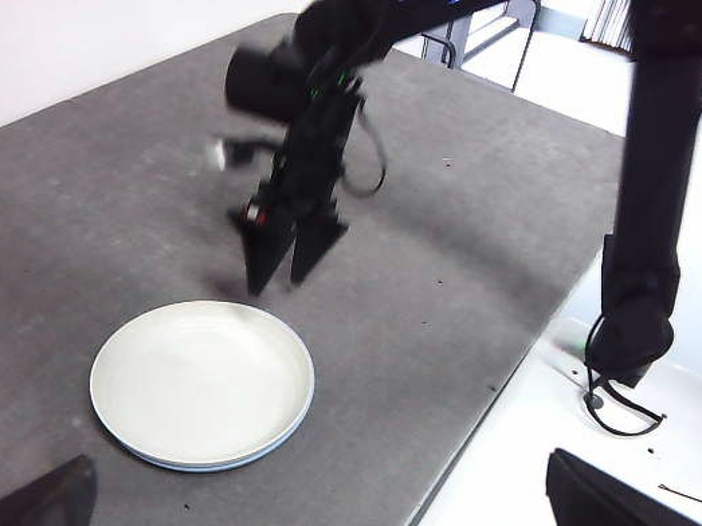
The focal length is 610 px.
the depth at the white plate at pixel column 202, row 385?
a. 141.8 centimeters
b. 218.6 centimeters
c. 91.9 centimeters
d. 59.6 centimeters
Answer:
d
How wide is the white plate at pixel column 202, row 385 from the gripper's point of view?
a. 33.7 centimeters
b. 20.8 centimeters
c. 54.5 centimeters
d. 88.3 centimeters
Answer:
b
